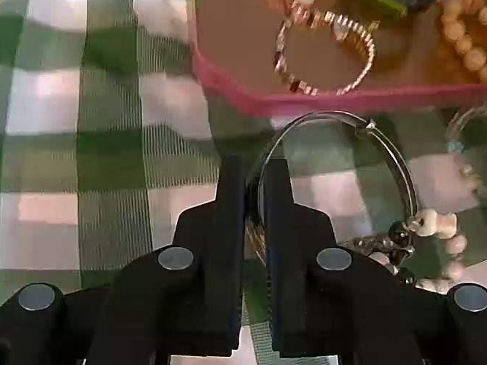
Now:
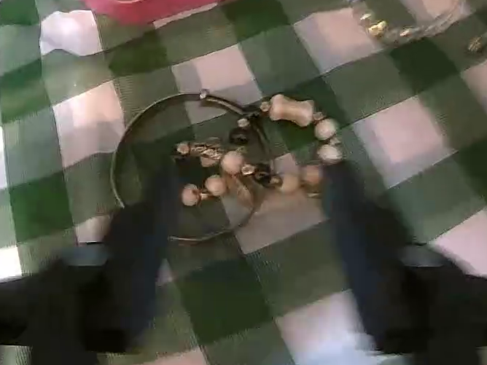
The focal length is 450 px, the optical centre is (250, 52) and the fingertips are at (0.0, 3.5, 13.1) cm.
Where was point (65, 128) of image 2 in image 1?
[160, 220]
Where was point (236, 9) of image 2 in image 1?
[356, 131]
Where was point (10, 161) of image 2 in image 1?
[85, 240]
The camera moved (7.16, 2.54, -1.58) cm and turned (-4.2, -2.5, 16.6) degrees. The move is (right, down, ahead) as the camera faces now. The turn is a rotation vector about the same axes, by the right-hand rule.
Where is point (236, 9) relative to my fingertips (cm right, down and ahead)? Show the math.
Match in image 1: (356, 131)
Lens distortion: small
Corrected for the turn = (356, 131) rotated by (4.2, 2.5, -16.6) degrees = (389, 62)
Shift in x = 389 - 236 = 153 px
Pixels from centre = 389 - 250 = 139 px
Depth = (focal length × move right - pixels from centre × move ahead) / shift = (450 × 7.16 - 139 × (-1.58)) / 153 = (3222 - (-219.62)) / 153 = 3441.62 / 153 = 22.5 cm
Right of the camera = (x - centre x) × depth / focal length = (236 - 250) × 22.5 / 450 = -0.7 cm
Down from the camera = (y - centre y) × depth / focal length = (9 - 52) × 22.5 / 450 = -2.1 cm
From the fingertips = (right, down, depth) - fingertips = (-0.7, -2.1, 22.5) - (0.0, 3.5, 13.1) = (-0.7, -5.6, 9.4) cm
Between the fingers? no
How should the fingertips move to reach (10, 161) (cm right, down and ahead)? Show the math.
Match in image 1: (85, 240)
Lens distortion: too large to triangulate
Estimated depth ≈ 17.3 cm
Right of the camera ≈ -10.5 cm
Down from the camera ≈ 4.8 cm
From the fingertips = (right, down, depth) - fingertips = (-10.5, 4.8, 17.3) - (0.0, 3.5, 13.1) = (-10.5, 1.3, 4.2) cm
Between the fingers? no
